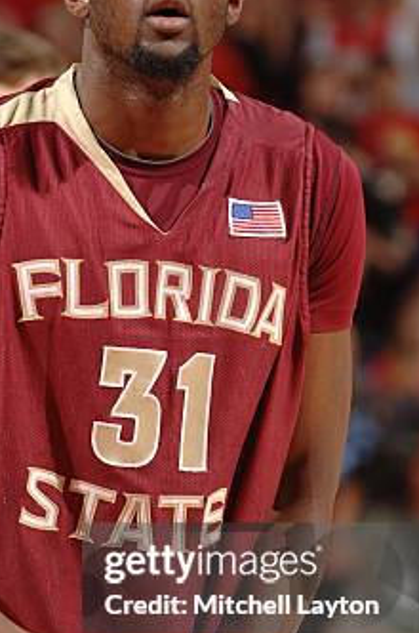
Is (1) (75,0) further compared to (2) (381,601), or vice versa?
(2) (381,601)

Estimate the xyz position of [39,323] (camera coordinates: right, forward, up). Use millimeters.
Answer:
(-214, 4776, -8)

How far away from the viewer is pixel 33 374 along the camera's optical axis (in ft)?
15.8

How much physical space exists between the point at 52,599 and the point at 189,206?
0.54 metres

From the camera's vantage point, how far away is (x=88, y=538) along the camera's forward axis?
487cm

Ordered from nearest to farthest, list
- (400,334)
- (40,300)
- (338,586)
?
1. (40,300)
2. (338,586)
3. (400,334)

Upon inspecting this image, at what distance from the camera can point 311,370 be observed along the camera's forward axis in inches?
208

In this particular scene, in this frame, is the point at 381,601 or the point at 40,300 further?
the point at 381,601

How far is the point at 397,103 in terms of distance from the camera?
70.0 feet

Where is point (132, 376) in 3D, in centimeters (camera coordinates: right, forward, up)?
(-10, 483, -8)

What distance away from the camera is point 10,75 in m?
8.08

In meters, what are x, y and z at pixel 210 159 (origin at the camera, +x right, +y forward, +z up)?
(0.00, 5.12, 0.21)

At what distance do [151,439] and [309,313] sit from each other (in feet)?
1.41

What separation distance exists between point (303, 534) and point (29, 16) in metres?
16.3

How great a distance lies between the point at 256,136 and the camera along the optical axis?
522cm

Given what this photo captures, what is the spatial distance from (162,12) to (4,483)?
630 mm

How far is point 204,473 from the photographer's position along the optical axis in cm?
494

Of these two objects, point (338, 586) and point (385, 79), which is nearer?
point (338, 586)

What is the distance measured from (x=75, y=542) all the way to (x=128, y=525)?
8cm

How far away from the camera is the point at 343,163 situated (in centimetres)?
525

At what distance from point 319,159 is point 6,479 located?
2.26 ft

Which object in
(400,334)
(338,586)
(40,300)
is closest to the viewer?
(40,300)

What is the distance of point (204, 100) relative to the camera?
5073 millimetres
